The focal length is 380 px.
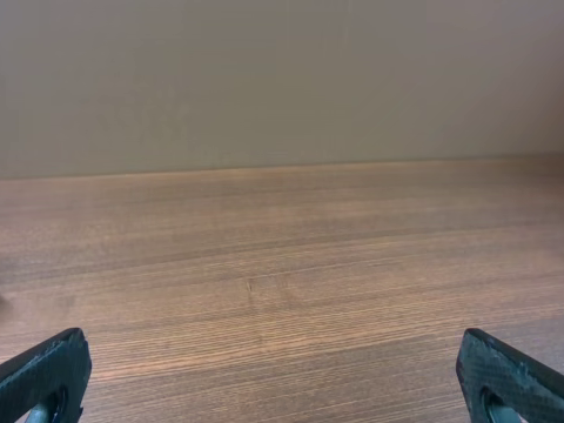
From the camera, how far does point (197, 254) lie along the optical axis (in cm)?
41.5

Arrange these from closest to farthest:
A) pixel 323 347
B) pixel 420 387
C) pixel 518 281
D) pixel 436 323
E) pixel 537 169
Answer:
pixel 420 387 < pixel 323 347 < pixel 436 323 < pixel 518 281 < pixel 537 169

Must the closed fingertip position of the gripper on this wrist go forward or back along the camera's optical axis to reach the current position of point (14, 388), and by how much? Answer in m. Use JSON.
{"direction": "back", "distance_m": 0.027}

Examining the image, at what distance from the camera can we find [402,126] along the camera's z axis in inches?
25.56

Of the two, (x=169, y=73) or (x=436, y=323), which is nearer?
(x=436, y=323)

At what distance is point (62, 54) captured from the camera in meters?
0.485

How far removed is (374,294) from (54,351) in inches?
12.88

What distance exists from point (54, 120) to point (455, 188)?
0.597 meters

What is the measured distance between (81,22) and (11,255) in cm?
29.6

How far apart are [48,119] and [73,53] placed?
0.327ft

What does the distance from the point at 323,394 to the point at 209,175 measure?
15.42 inches

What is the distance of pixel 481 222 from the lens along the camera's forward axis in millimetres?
506

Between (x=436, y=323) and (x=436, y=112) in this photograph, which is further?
(x=436, y=112)

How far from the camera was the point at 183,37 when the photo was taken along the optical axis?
0.506 meters

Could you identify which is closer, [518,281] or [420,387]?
[420,387]

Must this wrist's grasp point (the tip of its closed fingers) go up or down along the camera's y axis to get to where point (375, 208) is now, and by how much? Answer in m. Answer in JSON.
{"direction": "up", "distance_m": 0.038}

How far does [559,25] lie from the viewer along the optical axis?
0.614 meters

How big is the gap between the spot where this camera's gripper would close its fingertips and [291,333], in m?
0.240

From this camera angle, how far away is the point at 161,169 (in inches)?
23.44

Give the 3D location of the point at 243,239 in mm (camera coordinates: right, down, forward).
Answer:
(-44, 32, 445)

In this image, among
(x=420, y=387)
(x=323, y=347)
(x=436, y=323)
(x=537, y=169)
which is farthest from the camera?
(x=537, y=169)

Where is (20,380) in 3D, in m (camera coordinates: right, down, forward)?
(-0.049, 0.032, 0.070)

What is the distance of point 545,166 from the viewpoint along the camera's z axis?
0.698 meters

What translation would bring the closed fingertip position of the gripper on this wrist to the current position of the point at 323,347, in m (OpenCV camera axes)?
(0.037, 0.077, 0.218)

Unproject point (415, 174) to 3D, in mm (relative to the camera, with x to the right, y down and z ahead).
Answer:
(220, -61, 631)

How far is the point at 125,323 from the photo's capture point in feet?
1.060

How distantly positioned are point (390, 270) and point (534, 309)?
136mm
